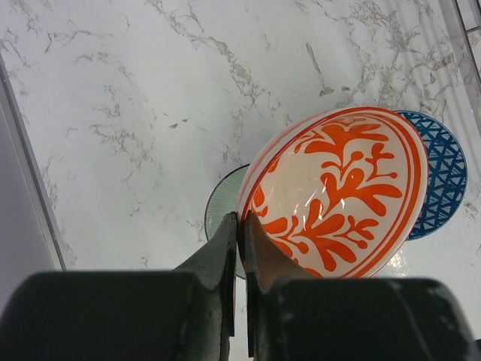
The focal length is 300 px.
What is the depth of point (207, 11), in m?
0.33
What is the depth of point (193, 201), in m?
0.34
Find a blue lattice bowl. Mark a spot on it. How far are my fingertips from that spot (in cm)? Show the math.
Where the fingertips would meet: pixel (241, 218), depth ≈ 14.9 cm
Blue lattice bowl: pixel (445, 180), depth ≈ 27.5 cm
Ahead = object depth - fingertip depth = 27.5 - 14.9 = 12.6 cm
Right of the fingertips ≈ 19.0 cm
Down from the fingertips ≈ -1.9 cm
Total distance = √(ahead² + right² + down²) = √(12.6² + 19.0² + (-1.9)²) = 22.9 cm
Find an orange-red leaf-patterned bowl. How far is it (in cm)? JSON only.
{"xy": [338, 188], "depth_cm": 19.5}
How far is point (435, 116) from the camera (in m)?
0.31
